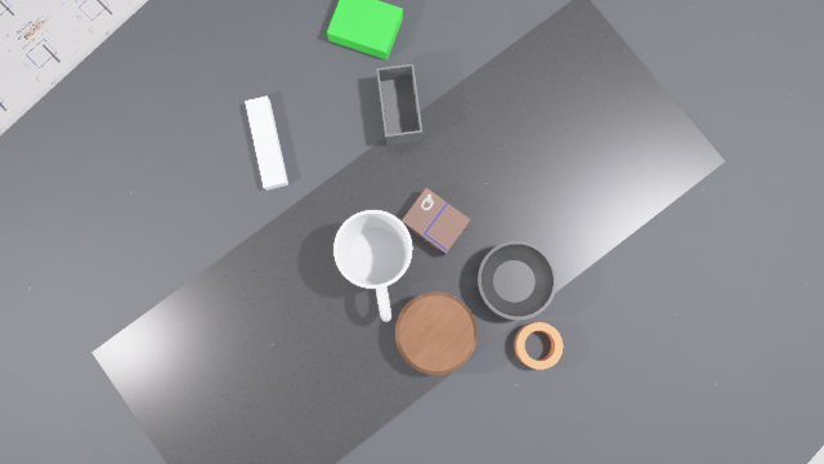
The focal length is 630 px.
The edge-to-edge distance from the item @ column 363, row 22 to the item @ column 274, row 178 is 9.7 cm.
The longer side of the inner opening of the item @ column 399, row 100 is 7.3 cm.
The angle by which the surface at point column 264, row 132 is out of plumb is 90°.
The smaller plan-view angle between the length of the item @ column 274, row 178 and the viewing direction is 11°.
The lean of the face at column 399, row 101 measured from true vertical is 90°.
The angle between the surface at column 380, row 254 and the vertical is 90°.
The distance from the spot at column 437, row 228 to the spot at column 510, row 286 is 10.1 cm.
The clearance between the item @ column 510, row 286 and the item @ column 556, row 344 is 1.1 cm.
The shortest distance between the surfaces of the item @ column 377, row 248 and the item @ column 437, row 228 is 0.8 cm.
